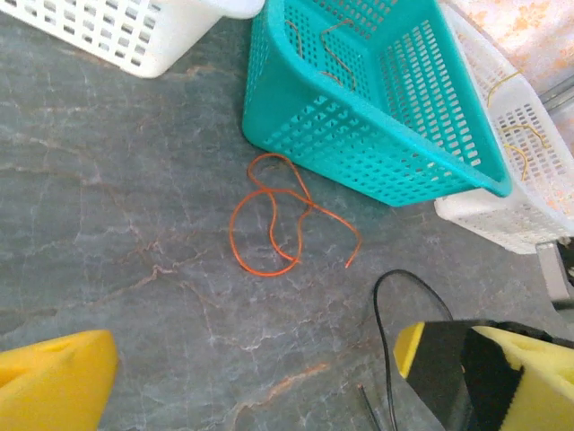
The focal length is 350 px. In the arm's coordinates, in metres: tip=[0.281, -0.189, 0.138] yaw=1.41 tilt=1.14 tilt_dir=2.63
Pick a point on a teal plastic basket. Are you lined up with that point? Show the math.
Teal plastic basket: at (359, 135)
Going straight down, the gripper lands at: (145, 392)
Error right in the picture ~ 0.095 m
Error up in the picture ~ 0.169 m
Picture right, in the arm's axes = (cos(yaw), sin(yaw)) = (cos(1.41), sin(1.41)) = (0.160, 0.987)
Picture up, in the arm's axes = (-sin(yaw), cos(yaw)) = (-0.987, 0.160)
Move = error right * picture right + error up * picture up = 0.095 * (0.160, 0.987) + 0.169 * (-0.987, 0.160) = (-0.152, 0.121) m
Goal = tip + move = (0.281, -0.189) + (-0.152, 0.121) = (0.129, -0.068) m
Length of the move = sqrt((-0.152)**2 + 0.121**2) = 0.194 m
Lined up (within 0.02 m)? 0.194 >= 0.02, so no
